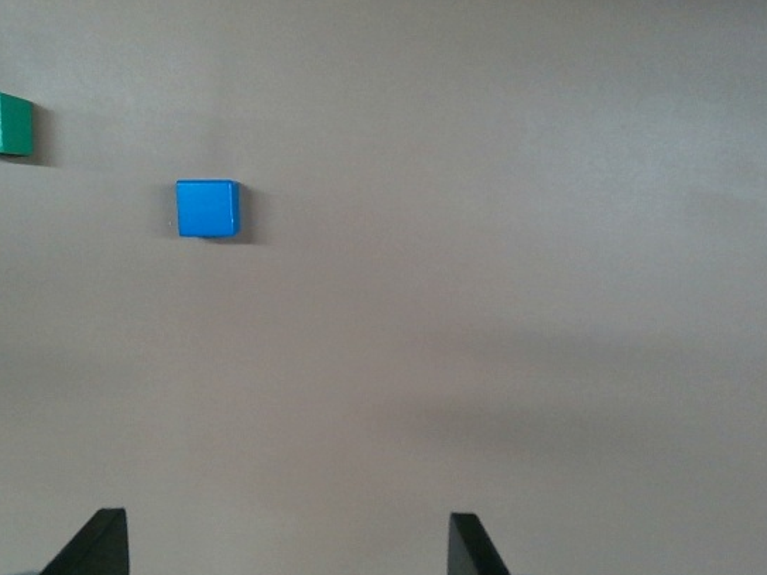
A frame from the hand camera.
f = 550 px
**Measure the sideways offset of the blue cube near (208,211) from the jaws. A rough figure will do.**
Left: 4 inches

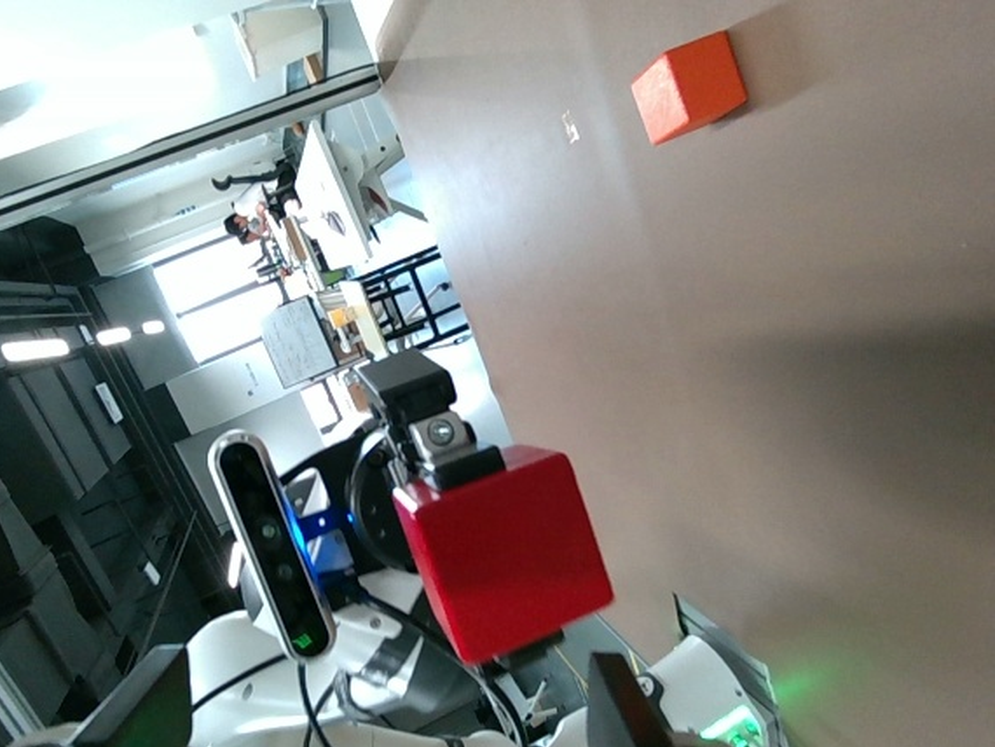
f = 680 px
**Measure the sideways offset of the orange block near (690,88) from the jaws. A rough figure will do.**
Right: 7 inches

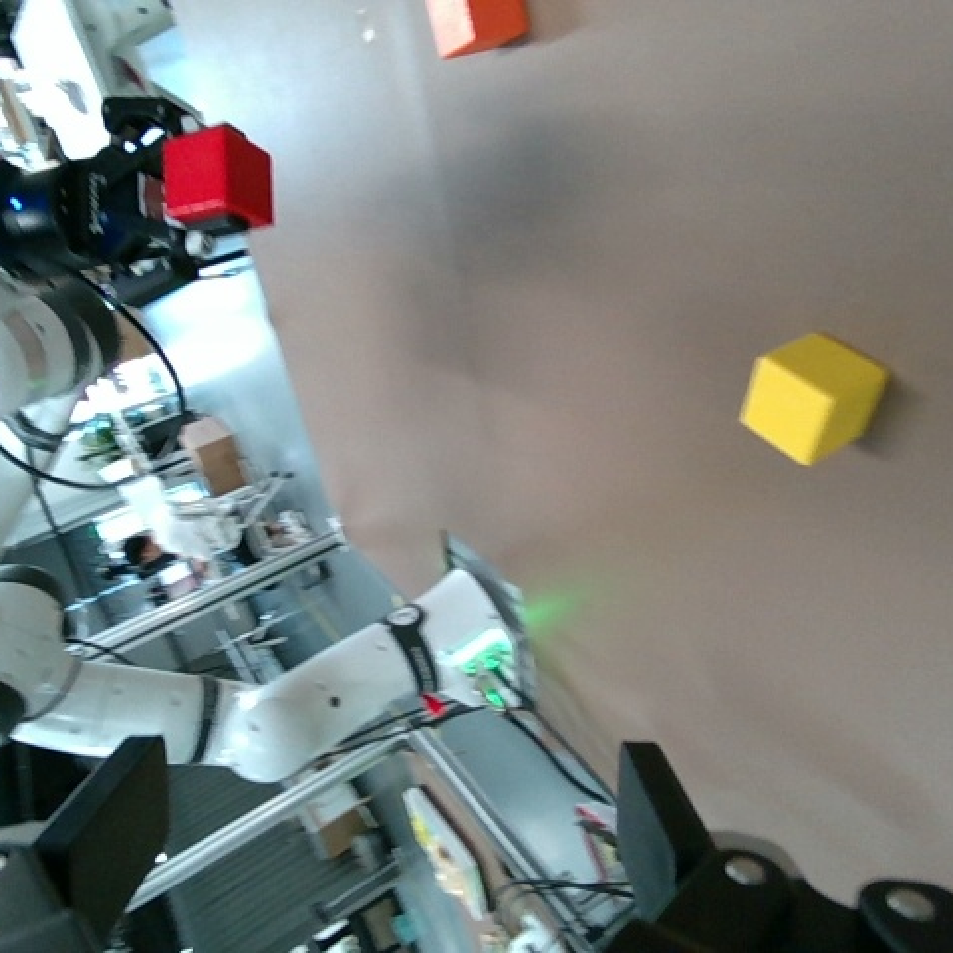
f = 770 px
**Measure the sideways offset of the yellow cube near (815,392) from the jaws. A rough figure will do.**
Right: 8 inches

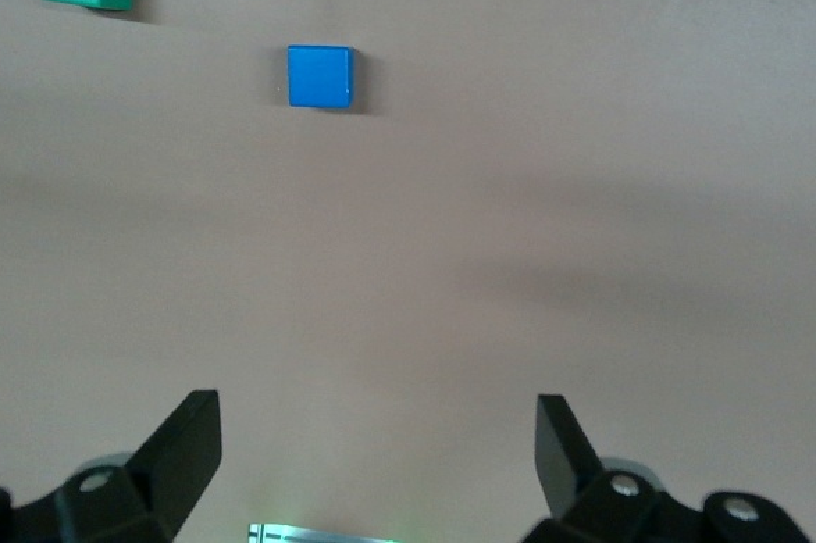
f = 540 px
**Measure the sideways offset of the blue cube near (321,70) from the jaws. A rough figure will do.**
Left: 3 inches

